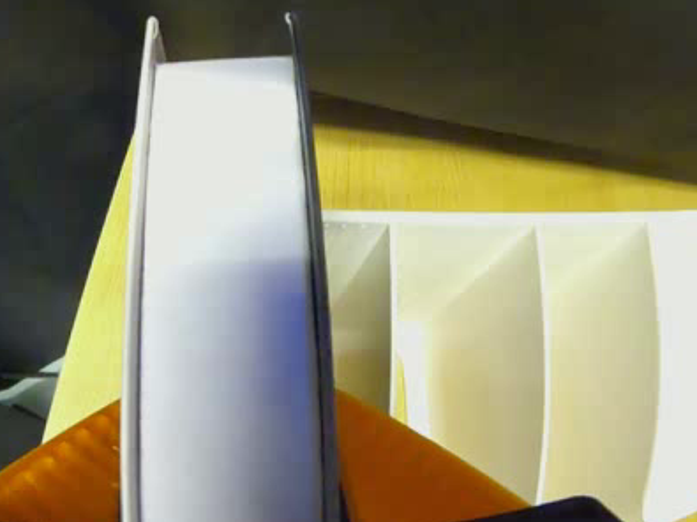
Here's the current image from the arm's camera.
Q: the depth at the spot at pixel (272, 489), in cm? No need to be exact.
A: 10 cm
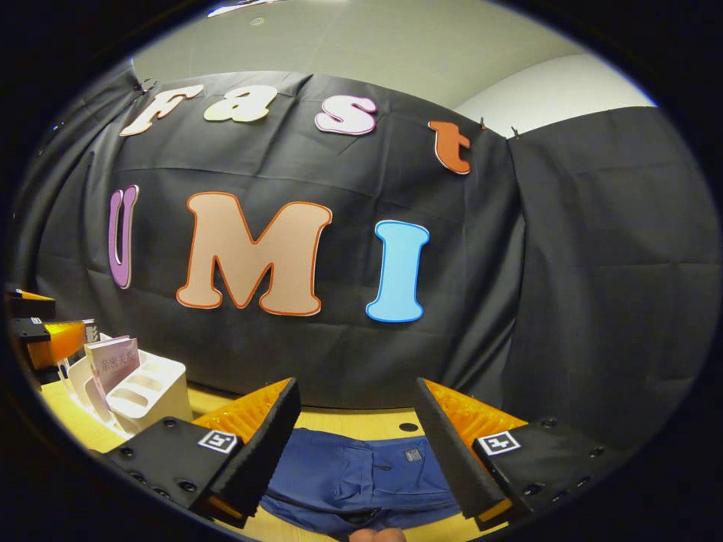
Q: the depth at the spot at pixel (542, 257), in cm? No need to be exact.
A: 69 cm
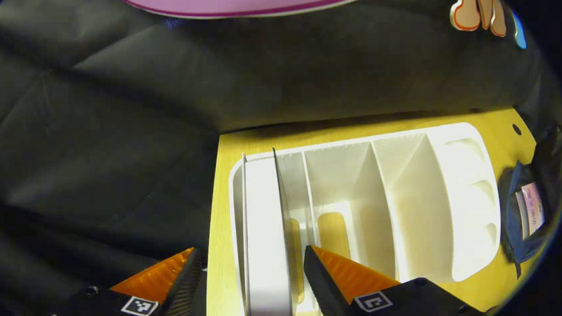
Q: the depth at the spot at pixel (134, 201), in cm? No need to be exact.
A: 36 cm
